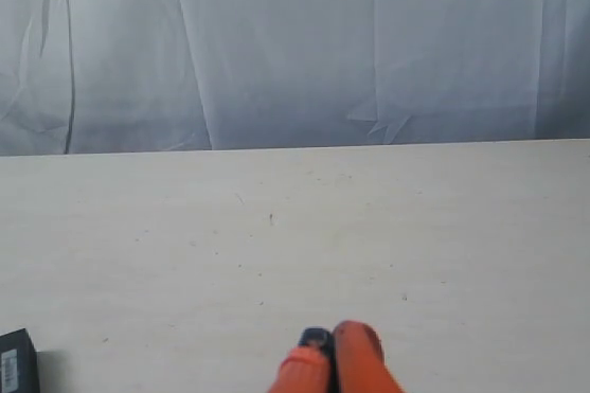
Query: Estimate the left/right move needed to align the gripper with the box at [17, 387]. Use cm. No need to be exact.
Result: left: 19
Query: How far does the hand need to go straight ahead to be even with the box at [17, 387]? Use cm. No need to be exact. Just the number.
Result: 17
